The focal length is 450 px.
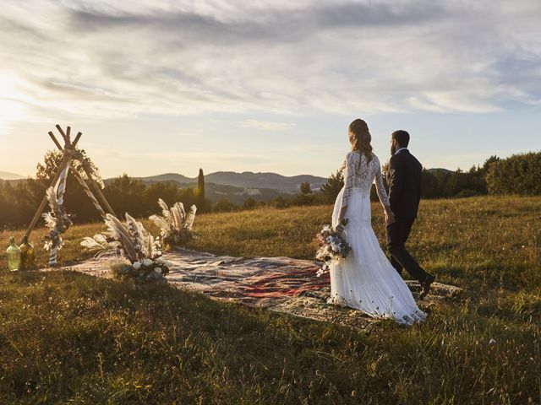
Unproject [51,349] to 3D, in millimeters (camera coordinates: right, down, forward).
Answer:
(-2574, 1731, 5312)

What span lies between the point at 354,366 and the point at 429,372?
0.77 metres

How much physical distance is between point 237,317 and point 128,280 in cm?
282

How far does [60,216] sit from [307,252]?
21.8 ft

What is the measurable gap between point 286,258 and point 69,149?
6488 millimetres

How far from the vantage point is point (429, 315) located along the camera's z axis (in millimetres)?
6555

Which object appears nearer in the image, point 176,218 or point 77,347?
point 77,347

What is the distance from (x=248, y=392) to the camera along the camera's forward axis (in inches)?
166

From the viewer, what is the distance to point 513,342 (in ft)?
16.5

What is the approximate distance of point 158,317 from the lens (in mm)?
6336

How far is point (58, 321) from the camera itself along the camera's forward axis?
241 inches

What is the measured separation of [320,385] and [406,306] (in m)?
2.41

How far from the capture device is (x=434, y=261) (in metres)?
10.2

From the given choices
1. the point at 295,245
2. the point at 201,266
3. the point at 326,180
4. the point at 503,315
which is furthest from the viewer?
the point at 326,180

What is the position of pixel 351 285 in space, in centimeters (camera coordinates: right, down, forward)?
(128, 133, 721)

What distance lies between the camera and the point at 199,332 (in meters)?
5.79

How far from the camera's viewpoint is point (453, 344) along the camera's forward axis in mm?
5098

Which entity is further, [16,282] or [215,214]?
[215,214]

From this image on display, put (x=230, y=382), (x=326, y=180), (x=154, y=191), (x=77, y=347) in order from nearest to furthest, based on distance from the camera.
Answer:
(x=230, y=382) < (x=77, y=347) < (x=326, y=180) < (x=154, y=191)

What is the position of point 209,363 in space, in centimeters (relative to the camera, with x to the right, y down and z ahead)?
(-67, 176, 496)

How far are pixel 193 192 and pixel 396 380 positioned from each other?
4681cm

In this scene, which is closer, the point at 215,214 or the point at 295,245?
the point at 295,245

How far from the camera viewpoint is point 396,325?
20.4ft
